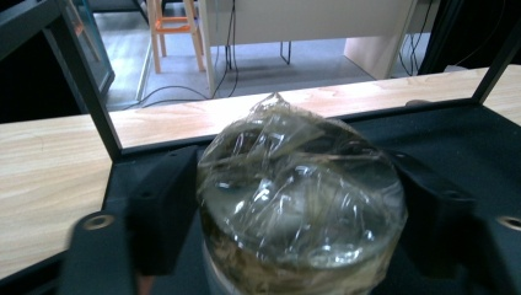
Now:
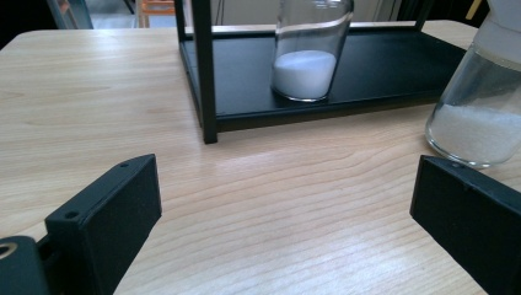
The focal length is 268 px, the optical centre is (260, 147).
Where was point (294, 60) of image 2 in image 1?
out of view
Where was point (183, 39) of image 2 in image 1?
[116, 161]
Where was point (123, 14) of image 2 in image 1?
[142, 29]
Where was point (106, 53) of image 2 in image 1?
[5, 184]
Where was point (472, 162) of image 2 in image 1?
out of view
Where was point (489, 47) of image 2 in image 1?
out of view
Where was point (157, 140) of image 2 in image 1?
out of view
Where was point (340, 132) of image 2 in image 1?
out of view
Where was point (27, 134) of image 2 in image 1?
out of view
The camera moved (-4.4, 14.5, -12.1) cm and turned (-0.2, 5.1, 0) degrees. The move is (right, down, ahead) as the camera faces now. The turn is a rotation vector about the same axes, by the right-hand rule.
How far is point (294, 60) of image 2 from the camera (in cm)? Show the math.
Same point in image 1: out of view, so can't triangulate
Depth ~ 22.1 cm
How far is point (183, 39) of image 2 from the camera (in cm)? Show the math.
Same point in image 1: (116, 161)
Lens distortion: small
With the camera's turn undone = (116, 161) rotated by (0.2, -5.1, 0) degrees = (84, 161)
Parallax in y = 161 - 39 = 122 px
Pixels from centre = 161 - 147 = 14 px
Depth = (focal length * move down - pixels from centre * move ahead) / parallax = (268 * 14.5 - 14 * (-12.1)) / 122 = (3886 - (-169.4)) / 122 = 4055.4 / 122 = 33.2 cm
